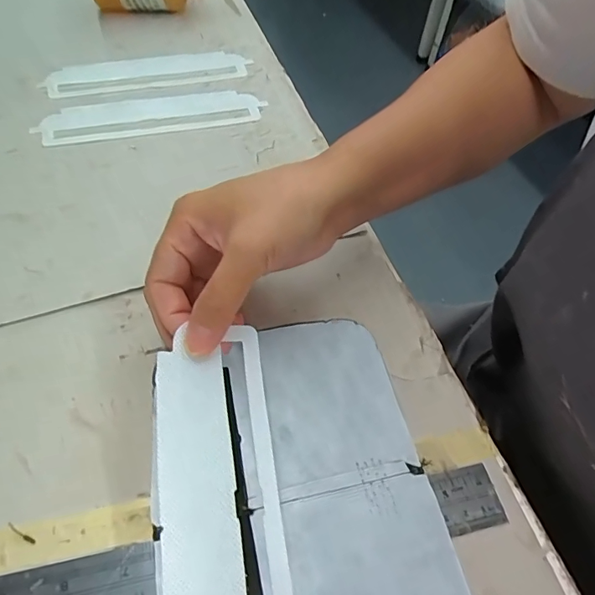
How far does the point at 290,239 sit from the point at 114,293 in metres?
0.130

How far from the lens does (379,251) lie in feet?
1.057

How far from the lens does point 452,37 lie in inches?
66.77

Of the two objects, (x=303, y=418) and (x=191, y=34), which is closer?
(x=303, y=418)

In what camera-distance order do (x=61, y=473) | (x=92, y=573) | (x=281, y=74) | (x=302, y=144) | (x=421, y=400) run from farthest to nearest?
(x=281, y=74)
(x=302, y=144)
(x=421, y=400)
(x=61, y=473)
(x=92, y=573)

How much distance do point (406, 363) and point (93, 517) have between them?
181mm

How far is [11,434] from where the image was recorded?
24.0 centimetres

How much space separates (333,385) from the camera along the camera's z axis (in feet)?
0.870

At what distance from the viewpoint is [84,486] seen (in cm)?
23.0

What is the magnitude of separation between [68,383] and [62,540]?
80 mm

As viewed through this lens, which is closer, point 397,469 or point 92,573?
point 92,573

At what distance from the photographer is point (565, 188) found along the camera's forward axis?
0.806 ft

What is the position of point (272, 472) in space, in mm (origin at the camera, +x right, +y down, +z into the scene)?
(-12, 87, 234)

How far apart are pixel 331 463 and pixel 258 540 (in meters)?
0.050

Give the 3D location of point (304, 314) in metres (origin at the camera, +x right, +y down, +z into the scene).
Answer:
(0.004, 0.011, 0.295)

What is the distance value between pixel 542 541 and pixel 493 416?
0.415 ft

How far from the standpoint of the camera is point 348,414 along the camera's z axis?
256 mm

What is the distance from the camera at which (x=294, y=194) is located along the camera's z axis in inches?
9.15

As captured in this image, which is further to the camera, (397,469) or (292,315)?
(292,315)

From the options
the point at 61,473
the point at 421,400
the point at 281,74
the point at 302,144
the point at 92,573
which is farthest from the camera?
the point at 281,74

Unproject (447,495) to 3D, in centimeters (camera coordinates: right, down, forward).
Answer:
(7.4, 9.8, 23.2)

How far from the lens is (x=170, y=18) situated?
50.2cm

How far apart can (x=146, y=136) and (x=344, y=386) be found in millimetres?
264
